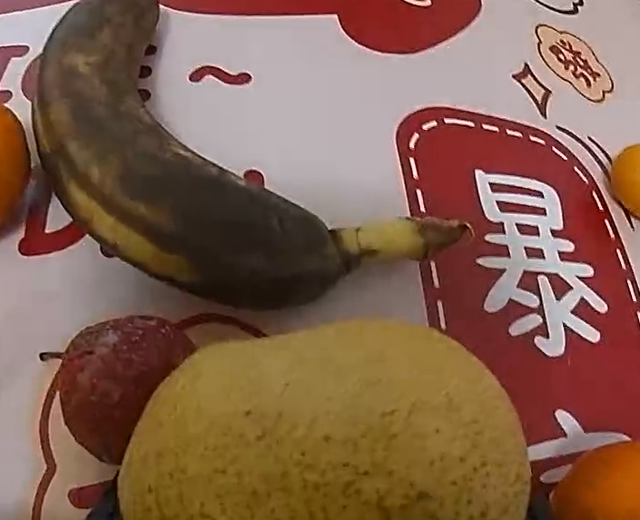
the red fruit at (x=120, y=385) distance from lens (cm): 10.1
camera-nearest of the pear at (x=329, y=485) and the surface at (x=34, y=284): pear at (x=329, y=485)
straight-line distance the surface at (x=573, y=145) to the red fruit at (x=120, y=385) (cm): 20.5
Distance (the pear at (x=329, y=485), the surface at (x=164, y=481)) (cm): 2.4
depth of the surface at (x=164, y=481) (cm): 7.3
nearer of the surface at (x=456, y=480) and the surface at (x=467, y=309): surface at (x=456, y=480)
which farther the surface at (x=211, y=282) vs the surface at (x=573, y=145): surface at (x=573, y=145)
